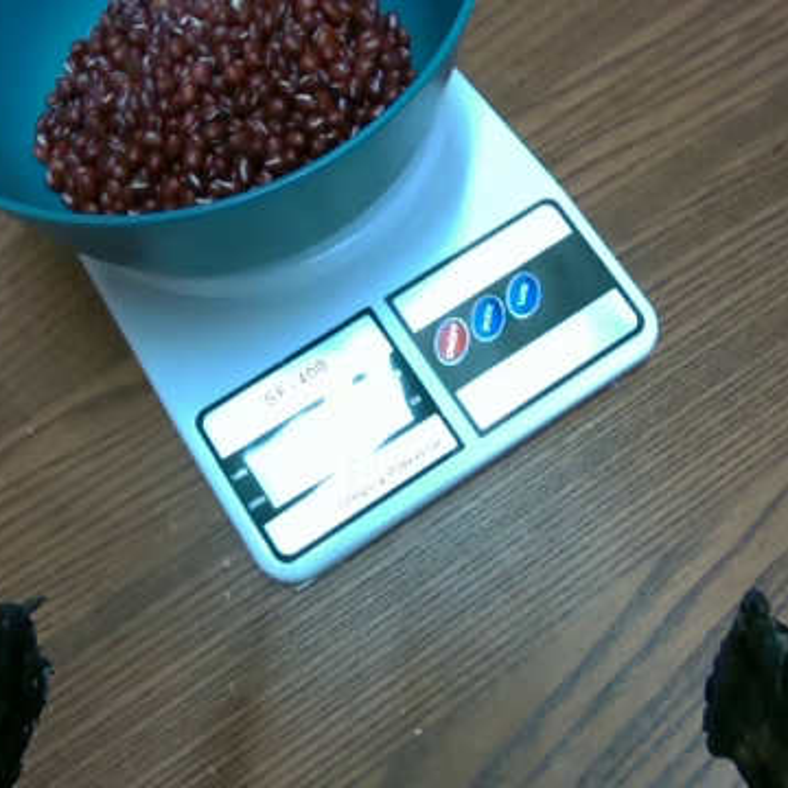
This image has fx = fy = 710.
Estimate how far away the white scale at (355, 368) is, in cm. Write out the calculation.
Real size: about 15.2 cm
Edges: (179, 430), (568, 197)
Size in the image = sqrt((568 - 179)^2 + (430 - 197)^2) = 453 px
Distance from the camera = focal length * real size / size in the image = 710 * 15.2 / 453 = 23.8 cm
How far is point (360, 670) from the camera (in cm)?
22.0
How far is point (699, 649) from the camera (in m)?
0.217
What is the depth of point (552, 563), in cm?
22.7
